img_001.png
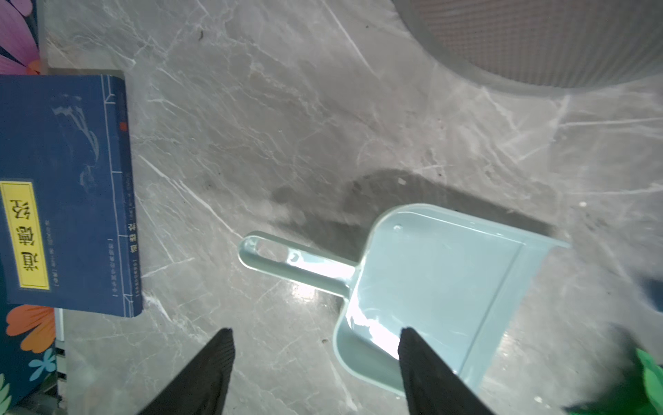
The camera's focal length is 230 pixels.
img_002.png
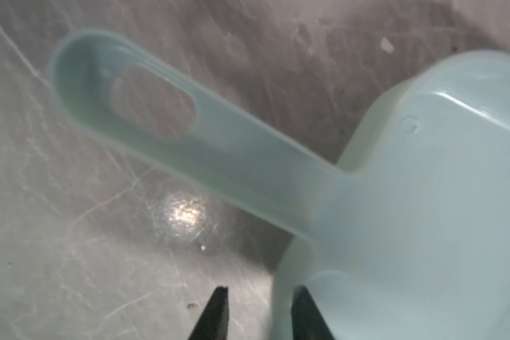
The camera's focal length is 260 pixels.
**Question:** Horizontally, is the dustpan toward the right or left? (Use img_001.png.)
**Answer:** Right

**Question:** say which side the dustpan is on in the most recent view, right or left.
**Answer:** Right

